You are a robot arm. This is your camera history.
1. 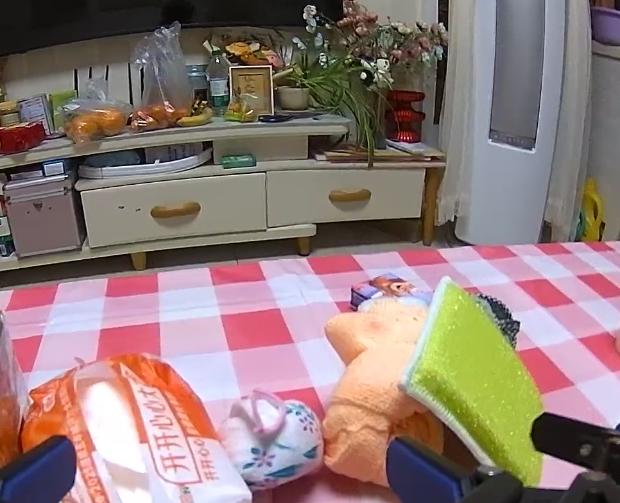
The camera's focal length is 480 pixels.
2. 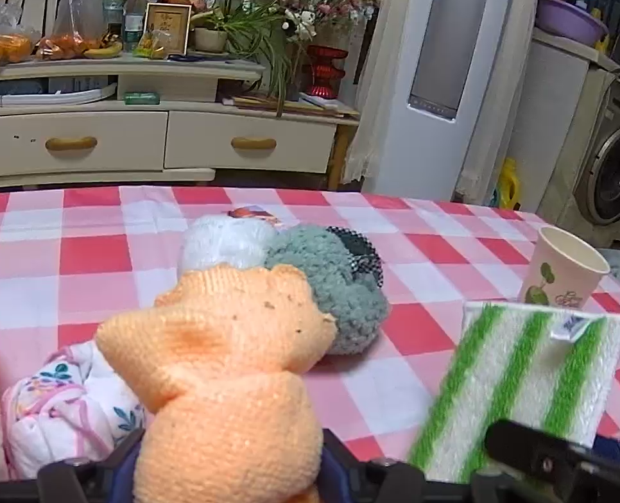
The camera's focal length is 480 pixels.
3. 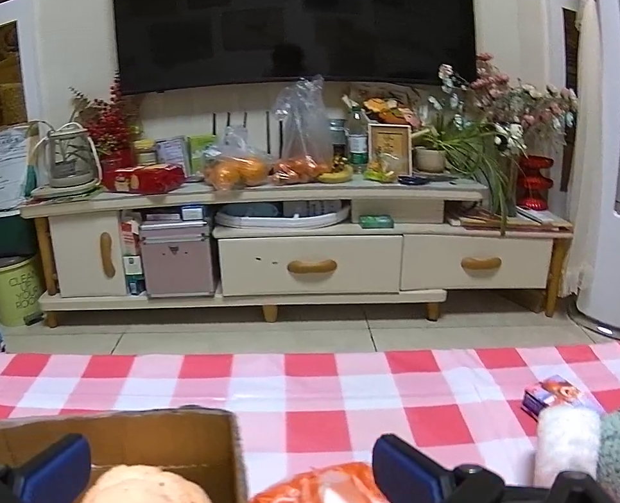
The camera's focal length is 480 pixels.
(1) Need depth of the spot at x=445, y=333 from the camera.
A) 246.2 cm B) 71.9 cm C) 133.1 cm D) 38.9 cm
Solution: C
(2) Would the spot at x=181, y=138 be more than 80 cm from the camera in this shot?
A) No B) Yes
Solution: B
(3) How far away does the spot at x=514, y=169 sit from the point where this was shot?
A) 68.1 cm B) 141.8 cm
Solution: B
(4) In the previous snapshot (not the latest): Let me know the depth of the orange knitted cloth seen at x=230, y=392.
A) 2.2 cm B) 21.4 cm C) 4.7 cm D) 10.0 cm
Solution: D
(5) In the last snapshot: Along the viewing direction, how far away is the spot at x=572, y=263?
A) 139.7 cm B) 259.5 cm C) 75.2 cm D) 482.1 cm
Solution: A
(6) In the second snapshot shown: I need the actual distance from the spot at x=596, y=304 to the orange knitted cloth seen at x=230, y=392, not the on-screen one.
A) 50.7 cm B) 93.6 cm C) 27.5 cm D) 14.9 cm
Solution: A
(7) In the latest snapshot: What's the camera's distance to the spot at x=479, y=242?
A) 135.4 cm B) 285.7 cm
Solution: A
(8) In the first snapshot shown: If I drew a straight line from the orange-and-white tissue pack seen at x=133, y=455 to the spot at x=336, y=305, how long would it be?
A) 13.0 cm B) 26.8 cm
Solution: B
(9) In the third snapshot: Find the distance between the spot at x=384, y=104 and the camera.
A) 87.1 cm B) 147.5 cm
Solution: B
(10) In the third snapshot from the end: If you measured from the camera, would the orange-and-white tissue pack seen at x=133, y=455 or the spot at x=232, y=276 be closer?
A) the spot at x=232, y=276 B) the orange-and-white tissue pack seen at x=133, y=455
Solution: B
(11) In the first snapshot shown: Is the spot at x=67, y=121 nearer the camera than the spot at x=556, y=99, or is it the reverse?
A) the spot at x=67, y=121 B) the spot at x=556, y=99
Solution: A
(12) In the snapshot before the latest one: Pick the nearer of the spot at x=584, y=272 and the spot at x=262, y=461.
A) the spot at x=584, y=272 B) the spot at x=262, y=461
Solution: B
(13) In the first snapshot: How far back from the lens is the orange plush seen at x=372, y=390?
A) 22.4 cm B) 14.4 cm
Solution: A
